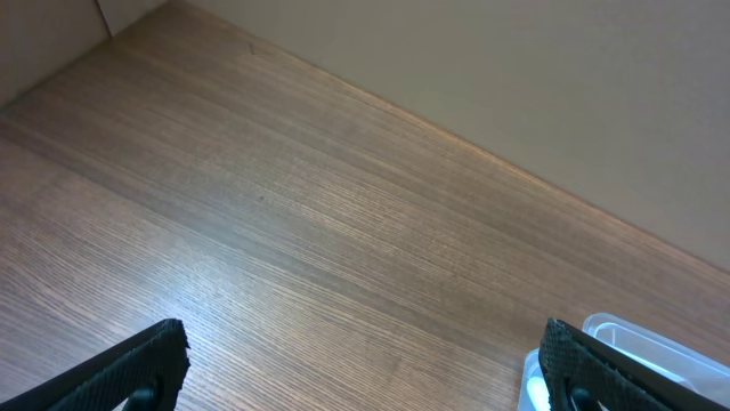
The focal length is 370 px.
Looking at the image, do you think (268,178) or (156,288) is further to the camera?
(268,178)

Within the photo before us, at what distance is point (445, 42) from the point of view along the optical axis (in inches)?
15.49

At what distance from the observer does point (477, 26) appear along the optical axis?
36.6cm

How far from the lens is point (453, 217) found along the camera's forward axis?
420 mm

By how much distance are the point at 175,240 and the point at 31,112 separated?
220mm

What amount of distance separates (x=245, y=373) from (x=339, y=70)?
14.61 inches

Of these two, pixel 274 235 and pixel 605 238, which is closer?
pixel 274 235

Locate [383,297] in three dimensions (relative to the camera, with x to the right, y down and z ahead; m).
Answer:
(0.018, 0.088, 0.359)

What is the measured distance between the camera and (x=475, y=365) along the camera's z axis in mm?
344

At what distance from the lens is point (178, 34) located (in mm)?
482

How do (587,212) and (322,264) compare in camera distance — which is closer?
(322,264)

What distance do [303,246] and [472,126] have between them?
255 millimetres

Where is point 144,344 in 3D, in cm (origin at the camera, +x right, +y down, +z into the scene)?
(-4.7, 2.9, 7.8)

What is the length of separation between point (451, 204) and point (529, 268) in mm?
110

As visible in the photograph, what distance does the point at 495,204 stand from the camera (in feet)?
1.447

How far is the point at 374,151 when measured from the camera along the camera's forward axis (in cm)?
44.5

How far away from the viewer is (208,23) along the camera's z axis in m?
0.502
